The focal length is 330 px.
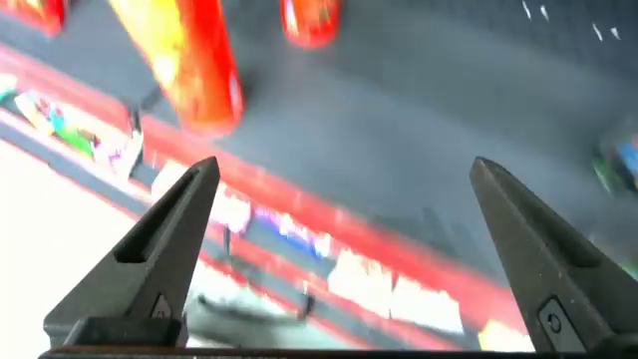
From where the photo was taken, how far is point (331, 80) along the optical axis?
1.158ft

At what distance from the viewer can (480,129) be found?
0.329m

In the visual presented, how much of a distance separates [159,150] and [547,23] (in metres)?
0.457

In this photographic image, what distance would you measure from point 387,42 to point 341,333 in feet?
2.902

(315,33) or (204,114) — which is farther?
(315,33)

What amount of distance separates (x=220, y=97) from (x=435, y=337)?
59.3cm

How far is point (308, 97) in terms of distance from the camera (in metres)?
0.342

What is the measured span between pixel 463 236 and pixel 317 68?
227 millimetres

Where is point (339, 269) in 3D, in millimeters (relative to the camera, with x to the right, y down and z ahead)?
(40, 174, 662)

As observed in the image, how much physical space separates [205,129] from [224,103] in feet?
0.129

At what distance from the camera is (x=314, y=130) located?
32.3cm

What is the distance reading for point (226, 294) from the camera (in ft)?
3.616

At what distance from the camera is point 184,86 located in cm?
26.3

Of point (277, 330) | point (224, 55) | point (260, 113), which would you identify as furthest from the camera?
point (277, 330)

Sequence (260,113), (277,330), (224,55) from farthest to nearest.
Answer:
(277,330)
(260,113)
(224,55)

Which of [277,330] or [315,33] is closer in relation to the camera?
[315,33]

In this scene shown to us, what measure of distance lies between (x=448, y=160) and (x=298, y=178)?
142 millimetres

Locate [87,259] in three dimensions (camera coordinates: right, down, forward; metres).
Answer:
(-0.816, 0.267, 1.151)

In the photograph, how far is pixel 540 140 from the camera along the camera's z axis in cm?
32.6

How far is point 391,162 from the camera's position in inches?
12.18

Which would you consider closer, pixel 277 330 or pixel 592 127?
pixel 592 127

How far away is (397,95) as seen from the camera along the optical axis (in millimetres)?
345

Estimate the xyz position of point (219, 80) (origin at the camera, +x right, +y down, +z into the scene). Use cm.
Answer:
(-8.3, -8.6, 27.2)
